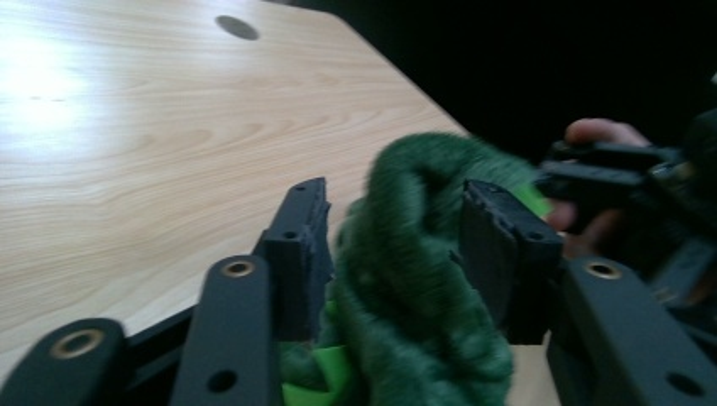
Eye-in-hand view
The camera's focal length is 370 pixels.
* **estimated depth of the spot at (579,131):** 22 cm
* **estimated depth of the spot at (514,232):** 8 cm
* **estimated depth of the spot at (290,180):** 29 cm
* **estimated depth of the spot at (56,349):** 5 cm
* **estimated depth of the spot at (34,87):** 23 cm
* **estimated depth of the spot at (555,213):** 20 cm
